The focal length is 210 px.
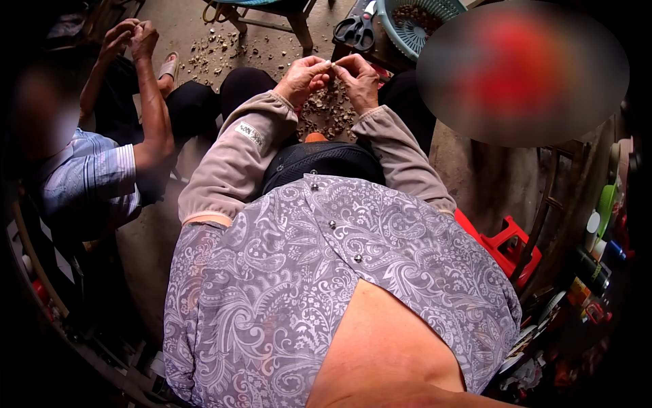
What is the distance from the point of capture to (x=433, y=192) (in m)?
0.32

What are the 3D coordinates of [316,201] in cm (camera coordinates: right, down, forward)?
(-0.7, 0.1, 24.2)

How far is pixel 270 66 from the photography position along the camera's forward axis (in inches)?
27.39

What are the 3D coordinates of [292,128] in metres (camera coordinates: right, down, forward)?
(-0.057, -0.134, 0.373)

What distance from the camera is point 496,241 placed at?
0.92 metres

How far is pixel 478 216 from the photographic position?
96.9 centimetres

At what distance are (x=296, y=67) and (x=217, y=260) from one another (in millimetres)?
348

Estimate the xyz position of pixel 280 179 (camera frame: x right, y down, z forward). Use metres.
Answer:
(-0.070, -0.034, 0.335)

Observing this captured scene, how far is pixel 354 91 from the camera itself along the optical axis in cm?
34.4

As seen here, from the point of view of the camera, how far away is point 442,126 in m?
0.81

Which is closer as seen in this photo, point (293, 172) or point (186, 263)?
point (186, 263)

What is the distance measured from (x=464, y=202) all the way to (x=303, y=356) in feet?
3.69

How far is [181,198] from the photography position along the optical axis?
0.26 metres

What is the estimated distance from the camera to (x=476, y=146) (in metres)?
0.81

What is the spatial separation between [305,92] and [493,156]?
3.376ft

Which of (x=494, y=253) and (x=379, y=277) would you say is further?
(x=494, y=253)

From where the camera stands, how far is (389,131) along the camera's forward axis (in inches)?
13.26

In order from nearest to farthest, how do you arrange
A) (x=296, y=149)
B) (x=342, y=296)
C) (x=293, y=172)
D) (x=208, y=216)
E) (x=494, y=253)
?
(x=342, y=296) → (x=208, y=216) → (x=293, y=172) → (x=296, y=149) → (x=494, y=253)

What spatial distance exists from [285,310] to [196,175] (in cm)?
24.3

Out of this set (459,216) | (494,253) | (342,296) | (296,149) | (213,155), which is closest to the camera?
(342,296)

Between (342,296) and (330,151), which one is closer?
(342,296)

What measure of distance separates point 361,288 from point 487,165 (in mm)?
1074

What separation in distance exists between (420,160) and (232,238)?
321 mm
